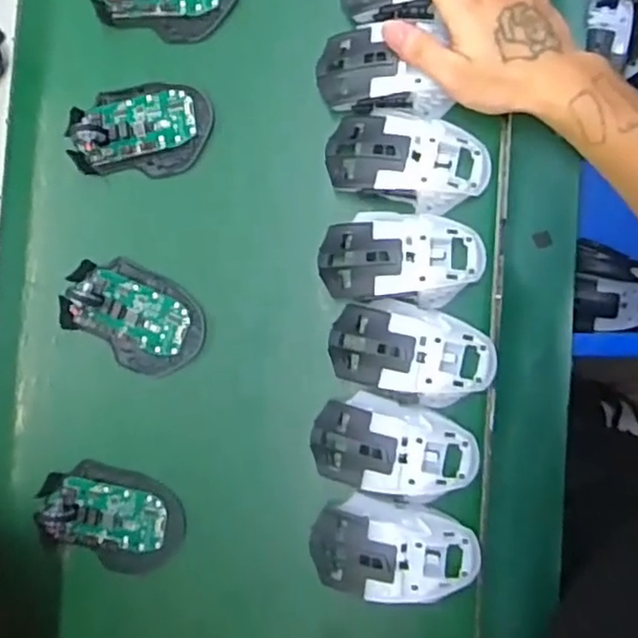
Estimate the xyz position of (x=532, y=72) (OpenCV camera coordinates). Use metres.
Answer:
(0.139, -0.160, 0.417)

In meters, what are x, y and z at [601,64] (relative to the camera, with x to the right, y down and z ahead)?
(0.182, -0.164, 0.414)

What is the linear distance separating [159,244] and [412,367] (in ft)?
0.722

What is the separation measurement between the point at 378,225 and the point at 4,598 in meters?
0.417

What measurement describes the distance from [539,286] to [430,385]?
0.345 ft

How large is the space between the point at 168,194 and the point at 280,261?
0.106 m

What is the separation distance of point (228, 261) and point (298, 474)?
0.564 feet

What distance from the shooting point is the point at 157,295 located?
19.67 inches

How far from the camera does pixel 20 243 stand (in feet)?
1.733

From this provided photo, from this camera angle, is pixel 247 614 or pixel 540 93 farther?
pixel 247 614

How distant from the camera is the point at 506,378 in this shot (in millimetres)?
454

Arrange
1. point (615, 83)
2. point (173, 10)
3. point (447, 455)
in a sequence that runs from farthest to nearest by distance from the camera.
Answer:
point (173, 10) → point (447, 455) → point (615, 83)

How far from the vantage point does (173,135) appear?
1.647 ft

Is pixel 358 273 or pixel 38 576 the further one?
pixel 38 576

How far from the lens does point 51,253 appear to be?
51.6 centimetres

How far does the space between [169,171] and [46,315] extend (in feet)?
0.498

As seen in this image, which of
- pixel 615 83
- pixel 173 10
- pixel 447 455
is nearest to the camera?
pixel 615 83

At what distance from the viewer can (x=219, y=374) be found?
49.7 cm

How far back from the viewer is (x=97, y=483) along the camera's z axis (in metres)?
0.499

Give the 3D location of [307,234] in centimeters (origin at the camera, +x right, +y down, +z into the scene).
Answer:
(-0.9, -6.5, 49.0)

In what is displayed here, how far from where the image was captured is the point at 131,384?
49.9 centimetres

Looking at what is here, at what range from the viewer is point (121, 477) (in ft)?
1.627
